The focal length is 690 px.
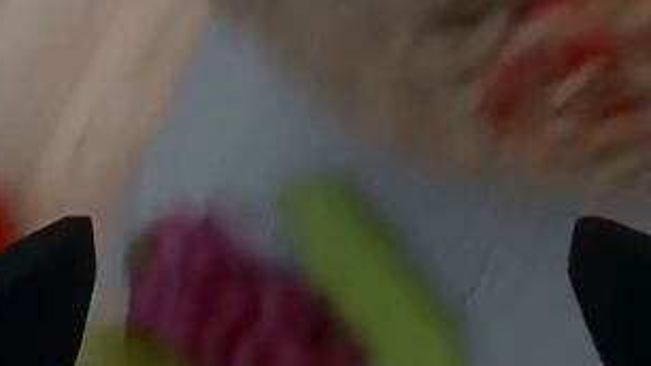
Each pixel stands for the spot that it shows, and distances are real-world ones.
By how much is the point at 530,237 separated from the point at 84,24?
29.3 cm

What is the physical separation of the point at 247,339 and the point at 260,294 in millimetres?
22

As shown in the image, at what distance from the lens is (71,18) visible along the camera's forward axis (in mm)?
425

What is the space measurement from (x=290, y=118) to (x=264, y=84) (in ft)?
0.09

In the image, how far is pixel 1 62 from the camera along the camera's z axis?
0.43 metres

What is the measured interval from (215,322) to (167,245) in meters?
0.05

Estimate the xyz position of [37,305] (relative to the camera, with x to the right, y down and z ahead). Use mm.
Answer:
(-36, 15, 84)

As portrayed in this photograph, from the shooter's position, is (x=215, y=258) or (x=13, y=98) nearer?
(x=215, y=258)

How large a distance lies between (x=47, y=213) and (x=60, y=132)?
50mm

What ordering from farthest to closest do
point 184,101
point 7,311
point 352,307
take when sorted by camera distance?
point 184,101
point 352,307
point 7,311

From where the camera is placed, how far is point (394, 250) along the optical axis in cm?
34.3

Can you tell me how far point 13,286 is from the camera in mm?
78

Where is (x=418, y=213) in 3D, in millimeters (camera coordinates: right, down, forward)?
(46, 15, 357)

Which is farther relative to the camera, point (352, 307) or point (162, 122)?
point (162, 122)

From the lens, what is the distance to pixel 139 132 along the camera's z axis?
40.1 cm

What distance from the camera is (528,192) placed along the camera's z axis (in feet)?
1.13

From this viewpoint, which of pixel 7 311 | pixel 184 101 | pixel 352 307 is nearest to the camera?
pixel 7 311

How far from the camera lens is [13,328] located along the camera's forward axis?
0.08m

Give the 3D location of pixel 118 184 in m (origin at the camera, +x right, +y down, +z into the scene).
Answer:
(-0.122, 0.001, 0.399)

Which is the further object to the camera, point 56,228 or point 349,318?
point 349,318

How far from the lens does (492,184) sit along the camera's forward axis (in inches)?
13.77

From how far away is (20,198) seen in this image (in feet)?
1.36

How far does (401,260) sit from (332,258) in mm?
41
